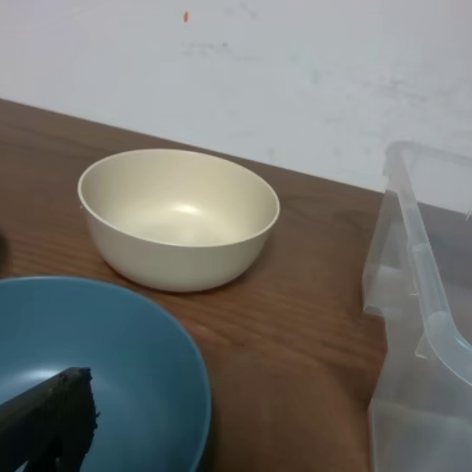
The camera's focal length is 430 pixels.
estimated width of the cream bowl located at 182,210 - 15 cm.
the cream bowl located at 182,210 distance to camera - 44 cm.
